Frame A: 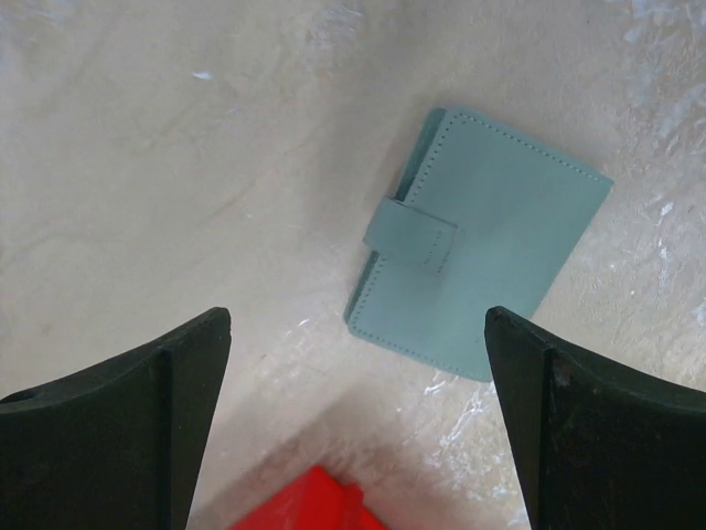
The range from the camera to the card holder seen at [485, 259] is 7 inches.
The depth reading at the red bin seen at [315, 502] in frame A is 9 inches.
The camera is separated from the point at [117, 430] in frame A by 3 inches.
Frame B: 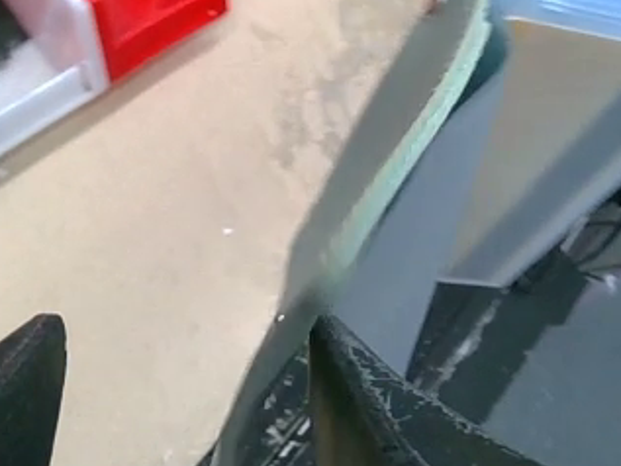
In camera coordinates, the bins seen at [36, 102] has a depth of 18 inches.
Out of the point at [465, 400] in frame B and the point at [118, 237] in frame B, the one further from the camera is the point at [465, 400] in frame B.
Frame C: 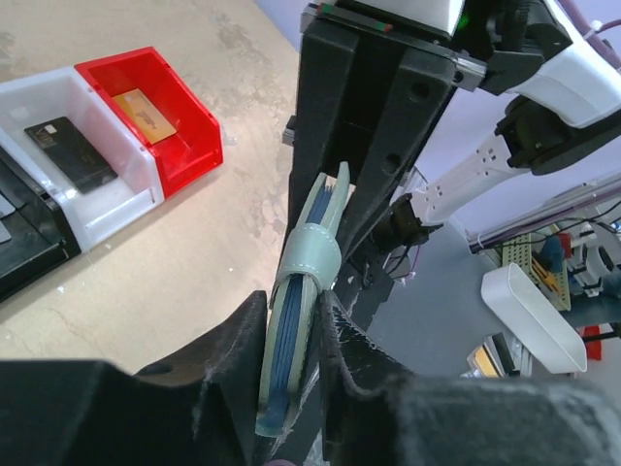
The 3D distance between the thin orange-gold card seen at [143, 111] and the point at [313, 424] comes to 21 inches.
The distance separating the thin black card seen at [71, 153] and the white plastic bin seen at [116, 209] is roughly 4 inches.
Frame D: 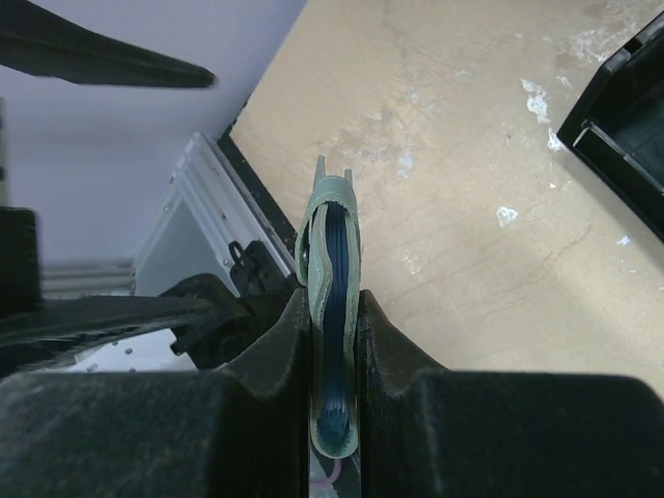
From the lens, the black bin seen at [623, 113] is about 11 inches away.
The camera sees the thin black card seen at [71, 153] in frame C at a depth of 19 inches.
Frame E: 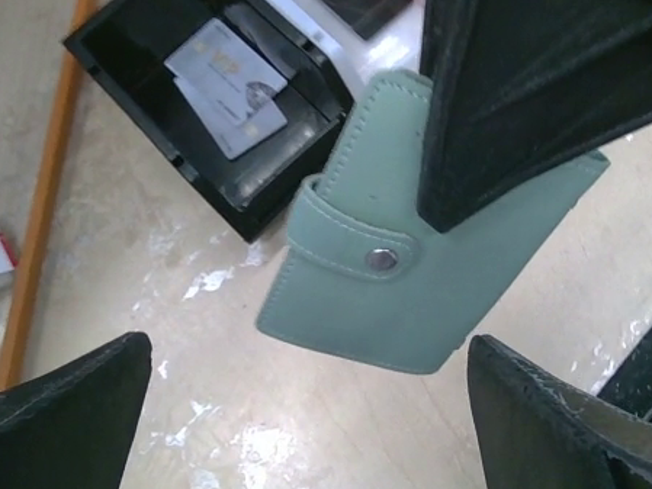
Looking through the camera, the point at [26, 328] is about 16 inches away.
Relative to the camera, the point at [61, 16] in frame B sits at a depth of 19 inches.
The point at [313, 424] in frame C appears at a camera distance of 21 inches.
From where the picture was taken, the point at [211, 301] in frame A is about 9 inches away.
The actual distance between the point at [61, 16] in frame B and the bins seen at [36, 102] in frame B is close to 2 inches.
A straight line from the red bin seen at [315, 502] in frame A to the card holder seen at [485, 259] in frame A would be 6 inches long.
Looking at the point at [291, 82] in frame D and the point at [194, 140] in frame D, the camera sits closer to the point at [291, 82] in frame D.
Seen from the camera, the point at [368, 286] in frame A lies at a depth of 7 inches.
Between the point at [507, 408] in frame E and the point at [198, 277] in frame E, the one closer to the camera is the point at [507, 408] in frame E.
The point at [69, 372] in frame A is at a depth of 10 inches.
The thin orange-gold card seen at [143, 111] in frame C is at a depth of 22 inches.
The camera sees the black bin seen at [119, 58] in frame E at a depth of 17 inches.
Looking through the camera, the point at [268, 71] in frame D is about 20 inches away.
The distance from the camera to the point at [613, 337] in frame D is 12 inches.
